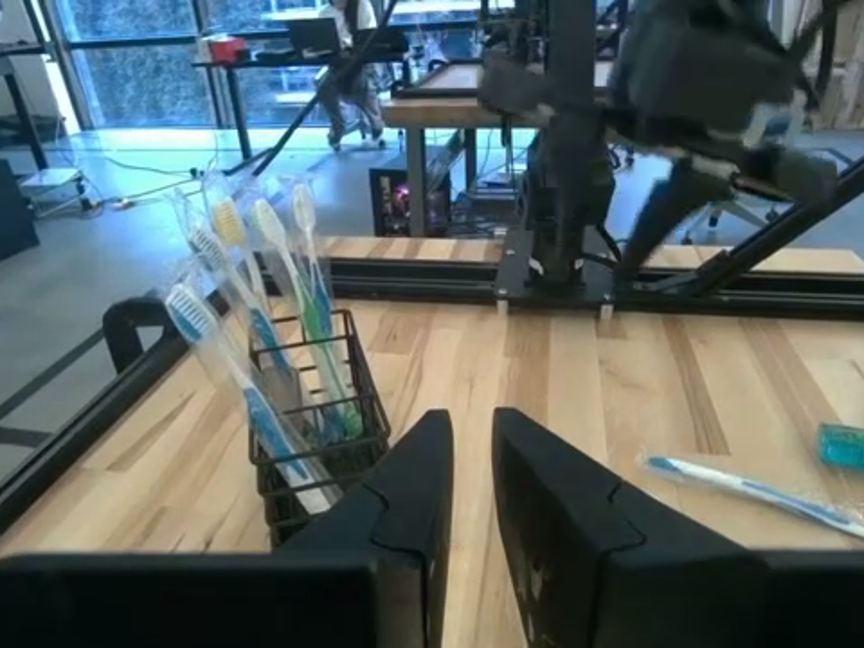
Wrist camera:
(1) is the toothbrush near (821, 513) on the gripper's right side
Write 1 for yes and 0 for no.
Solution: 1
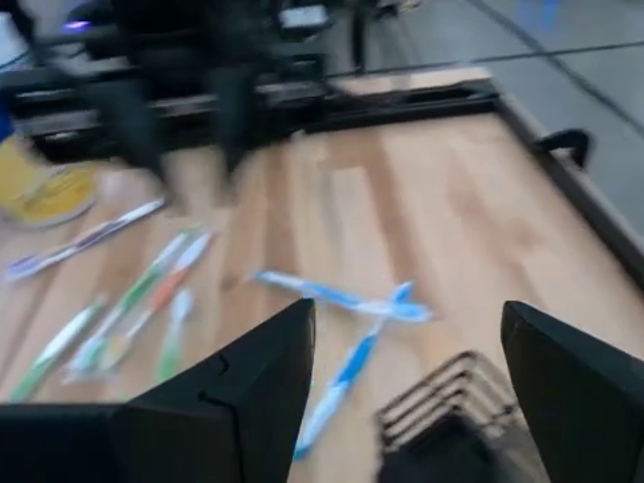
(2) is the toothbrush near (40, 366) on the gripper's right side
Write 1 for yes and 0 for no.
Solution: 0
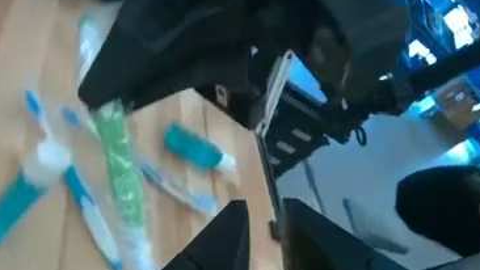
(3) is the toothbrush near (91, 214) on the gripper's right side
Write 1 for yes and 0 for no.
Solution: 0
